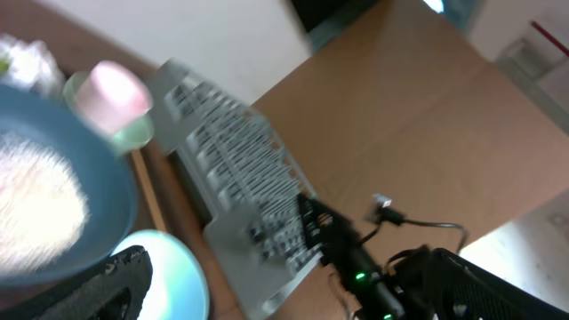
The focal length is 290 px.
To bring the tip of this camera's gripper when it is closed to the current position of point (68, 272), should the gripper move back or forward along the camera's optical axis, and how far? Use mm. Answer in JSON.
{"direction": "forward", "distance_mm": 134}

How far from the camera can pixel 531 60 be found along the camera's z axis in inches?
113.93

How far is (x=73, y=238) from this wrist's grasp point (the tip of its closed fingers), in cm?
28.5

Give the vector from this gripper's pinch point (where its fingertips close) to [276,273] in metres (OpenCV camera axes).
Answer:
(-0.014, 0.138, 0.345)

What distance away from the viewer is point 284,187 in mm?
842

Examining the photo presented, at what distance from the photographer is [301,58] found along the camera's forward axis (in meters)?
1.081

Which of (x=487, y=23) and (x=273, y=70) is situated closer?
(x=273, y=70)

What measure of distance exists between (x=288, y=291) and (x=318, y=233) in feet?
0.644

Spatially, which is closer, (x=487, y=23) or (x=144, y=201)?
(x=144, y=201)

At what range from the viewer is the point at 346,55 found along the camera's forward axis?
106.2 cm

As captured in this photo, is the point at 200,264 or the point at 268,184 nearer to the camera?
the point at 200,264

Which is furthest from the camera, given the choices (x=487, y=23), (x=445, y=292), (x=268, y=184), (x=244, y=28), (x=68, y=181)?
(x=487, y=23)

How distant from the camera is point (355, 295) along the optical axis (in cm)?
39.2

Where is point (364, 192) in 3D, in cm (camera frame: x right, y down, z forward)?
(26.5, 10.7, 97.8)

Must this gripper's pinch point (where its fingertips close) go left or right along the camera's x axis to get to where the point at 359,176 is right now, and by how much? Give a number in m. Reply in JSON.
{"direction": "right", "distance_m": 0.251}

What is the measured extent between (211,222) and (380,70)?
824 millimetres

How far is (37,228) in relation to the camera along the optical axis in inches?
10.40

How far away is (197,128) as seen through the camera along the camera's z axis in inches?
20.15

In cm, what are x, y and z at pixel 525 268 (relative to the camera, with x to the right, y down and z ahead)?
(254.4, 114.1, 303.9)

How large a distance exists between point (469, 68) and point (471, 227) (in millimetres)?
506

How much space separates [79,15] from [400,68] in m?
0.913

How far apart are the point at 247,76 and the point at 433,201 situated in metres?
0.734

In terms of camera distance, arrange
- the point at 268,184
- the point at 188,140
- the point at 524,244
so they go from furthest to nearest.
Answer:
the point at 524,244
the point at 268,184
the point at 188,140

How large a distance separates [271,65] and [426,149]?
59.6 cm

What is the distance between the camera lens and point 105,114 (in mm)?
340

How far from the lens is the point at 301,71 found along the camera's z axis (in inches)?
43.47

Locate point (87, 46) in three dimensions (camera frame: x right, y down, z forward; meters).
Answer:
(-0.367, -0.211, 0.527)
